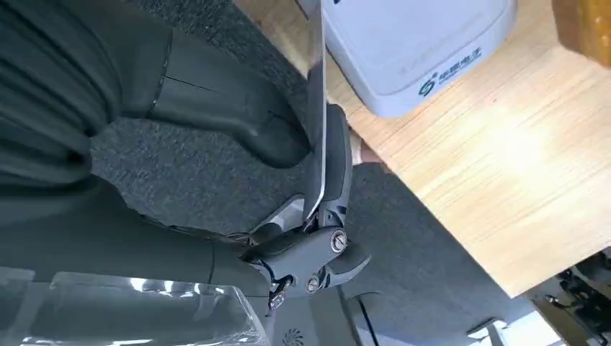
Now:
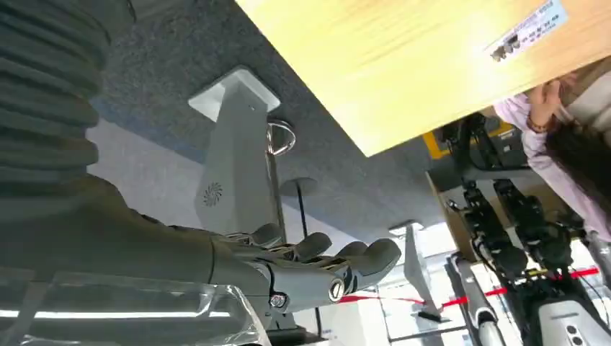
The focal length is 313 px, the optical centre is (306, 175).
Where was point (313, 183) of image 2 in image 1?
[372, 295]
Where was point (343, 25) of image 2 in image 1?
[517, 183]
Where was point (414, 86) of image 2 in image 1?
[580, 219]
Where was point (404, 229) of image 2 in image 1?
[485, 330]
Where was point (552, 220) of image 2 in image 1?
out of view
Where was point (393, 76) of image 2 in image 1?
[559, 215]
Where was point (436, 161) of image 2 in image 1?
hidden
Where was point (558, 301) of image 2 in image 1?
out of view
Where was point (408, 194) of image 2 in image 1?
[483, 290]
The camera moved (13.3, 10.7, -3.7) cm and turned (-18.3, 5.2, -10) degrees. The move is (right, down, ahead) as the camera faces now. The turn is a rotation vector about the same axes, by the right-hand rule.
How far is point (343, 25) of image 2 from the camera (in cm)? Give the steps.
Same point in image 1: (517, 183)
Lens distortion: small
With the camera's turn undone = (517, 183) rotated by (18.3, -5.2, 10) degrees = (487, 117)
Disparity in x = 487 - 343 = 144 px
Pixels from centre = 487 - 306 = 181 px
Depth = (focal length × move right - pixels from centre × move ahead) / disparity = (313 × 13.3 - 181 × (-3.7)) / 144 = (4162.9 - (-669.7)) / 144 = 4832.6 / 144 = 33.6 cm
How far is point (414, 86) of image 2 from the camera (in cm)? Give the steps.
Same point in image 1: (580, 219)
Lens distortion: small
With the camera's turn undone = (580, 219) rotated by (18.3, -5.2, 10) degrees = (528, 160)
Disparity in x = 528 - 414 = 114 px
Pixels from centre = 528 - 306 = 222 px
Depth = (focal length × move right - pixels from centre × move ahead) / disparity = (313 × 13.3 - 222 × (-3.7)) / 114 = (4162.9 - (-821.4)) / 114 = 4984.3 / 114 = 43.7 cm
